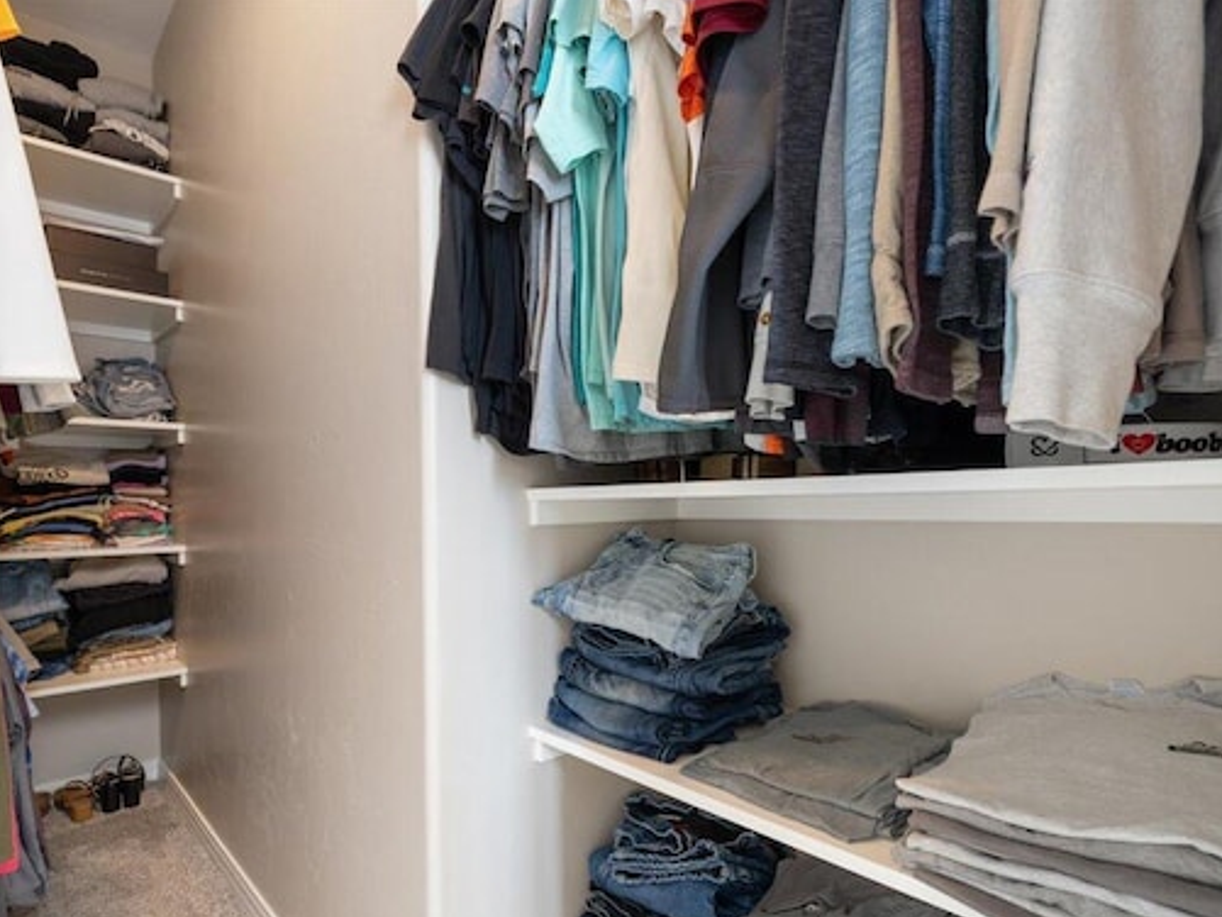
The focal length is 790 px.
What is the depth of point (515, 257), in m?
1.113
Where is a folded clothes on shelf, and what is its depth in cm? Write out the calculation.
Position in the image: (828, 767)
Edges: (684, 771), (942, 754)
Span in the image = sqrt((942 - 684)**2 + (771 - 754)**2) = 259 px
True span ~ 31.8 cm
Depth = focal length * true span / span in the image = 790 * 31.8 / 259 = 97.0 cm
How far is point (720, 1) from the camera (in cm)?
73.5
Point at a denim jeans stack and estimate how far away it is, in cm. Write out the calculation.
Position in the image: (664, 647)
Edges: (559, 664), (786, 627)
Span in the image = sqrt((786 - 559)**2 + (664 - 627)**2) = 230 px
True span ~ 32.7 cm
Depth = focal length * true span / span in the image = 790 * 32.7 / 230 = 112.3 cm
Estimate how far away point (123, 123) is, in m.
2.117
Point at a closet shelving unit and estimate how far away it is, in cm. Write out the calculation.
Position in the image: (118, 323)
Edges: (103, 157), (108, 688)
Span in the image = sqrt((108 - 103)**2 + (688 - 157)**2) = 531 px
True span ~ 150.2 cm
Depth = focal length * true span / span in the image = 790 * 150.2 / 531 = 223.5 cm
